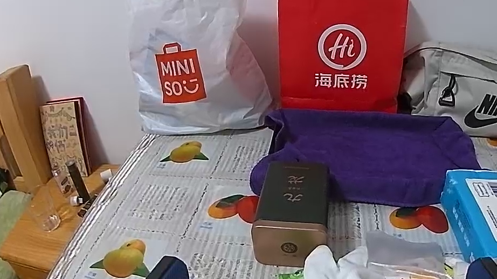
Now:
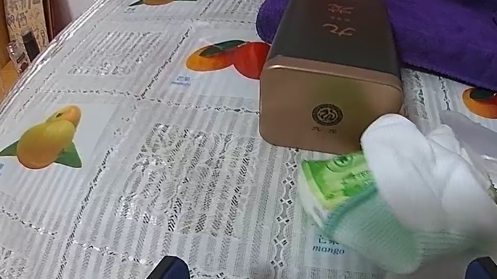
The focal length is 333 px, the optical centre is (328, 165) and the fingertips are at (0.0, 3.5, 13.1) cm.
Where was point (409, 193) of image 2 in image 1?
out of view
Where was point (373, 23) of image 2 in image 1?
[314, 187]
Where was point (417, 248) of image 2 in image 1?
out of view
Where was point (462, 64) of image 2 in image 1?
[387, 194]
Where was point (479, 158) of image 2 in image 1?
[375, 265]
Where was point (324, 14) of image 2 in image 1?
[285, 185]
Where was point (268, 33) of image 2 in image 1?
[257, 191]
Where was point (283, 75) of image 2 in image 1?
[262, 230]
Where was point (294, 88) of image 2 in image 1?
[269, 235]
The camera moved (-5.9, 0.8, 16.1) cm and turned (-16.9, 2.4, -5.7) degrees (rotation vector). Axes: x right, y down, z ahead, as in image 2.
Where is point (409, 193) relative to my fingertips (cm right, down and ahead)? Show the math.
Same point in image 1: out of view, so can't triangulate
Estimated depth: about 12.7 cm
Right of the camera = (x - centre x) * depth / focal length = (409 - 328) * 12.7 / 333 = 3.1 cm
Down from the camera = (y - centre y) * depth / focal length = (193 - 165) * 12.7 / 333 = 1.1 cm
From the fingertips = (right, down, depth) - fingertips = (3.1, 1.1, 12.7) - (0.0, 3.5, 13.1) = (3.1, -2.4, -0.4) cm
Between the fingers? no
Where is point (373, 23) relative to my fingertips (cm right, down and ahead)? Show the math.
Same point in image 1: (314, 187)
Lens distortion: large, but it mostly cancels out here
Without the rotation = (314, 187) rotated by (16.9, -2.4, 5.7) degrees = (302, 85)
Disparity in x = 302 - 373 = -71 px
Pixels from centre = 302 - 328 = -26 px
Depth = (focal length * move right - pixels from centre * move ahead) / disparity = (333 * (-5.9) - (-26) * 16.1) / (-71) = (-1964.7 - (-418.6)) / (-71) = -1546.1 / (-71) = 21.8 cm
Right of the camera: about 3.2 cm
Down from the camera: about -9.9 cm
From the fingertips = (right, down, depth) - fingertips = (3.2, -9.9, 21.8) - (0.0, 3.5, 13.1) = (3.2, -13.4, 8.7) cm
Between the fingers? no
